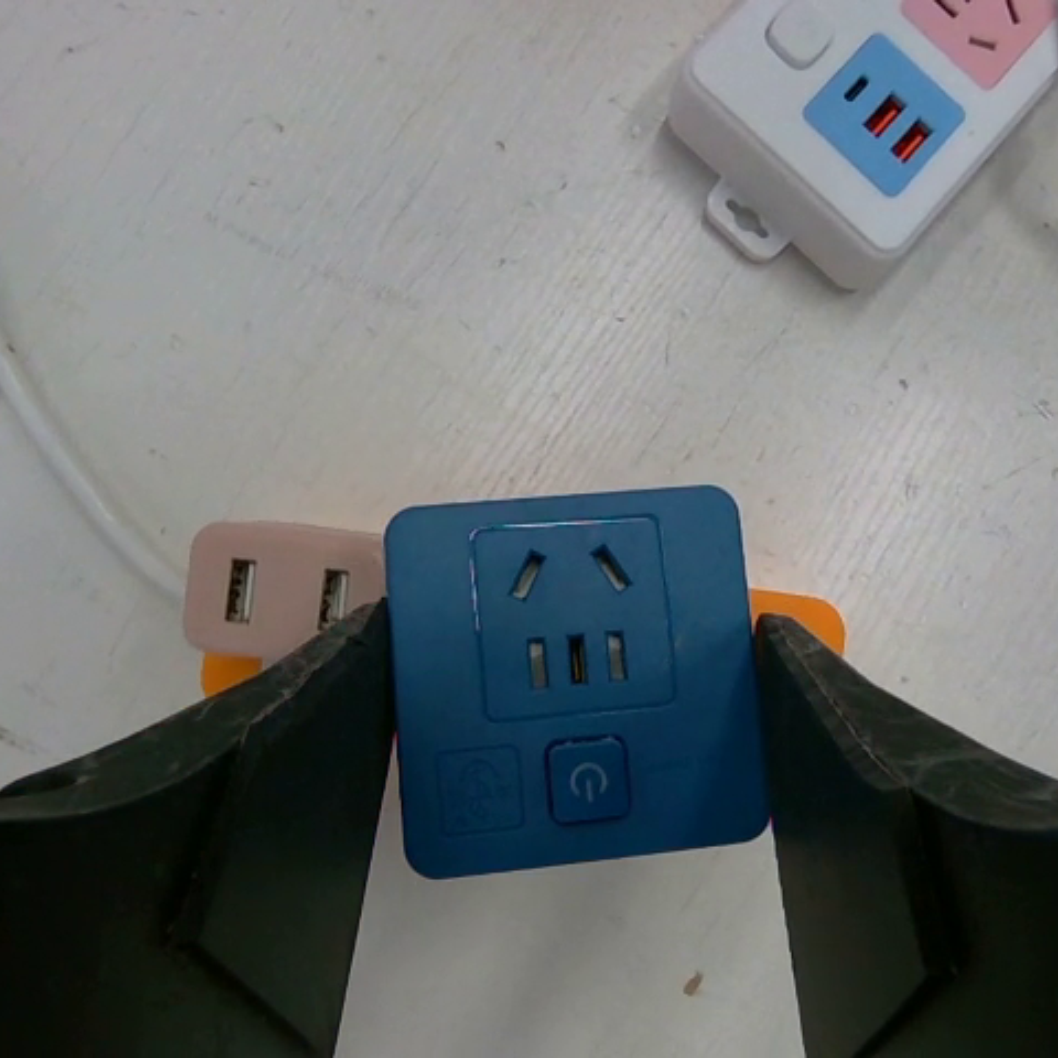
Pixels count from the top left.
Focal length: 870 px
i wonder if the blue plug at (x=576, y=673) is wider than 30 millimetres
Format: JSON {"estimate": true}
Give me the range from the camera to the power strip at (x=840, y=115). Measure in millimeters. Format: JSON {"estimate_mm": 230}
the depth at the blue plug at (x=576, y=673) (millimeters)? Format: JSON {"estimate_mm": 139}
How far is the power strip at (x=840, y=115) to the blue plug at (x=576, y=673) (millimeters)? Format: JSON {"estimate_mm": 175}
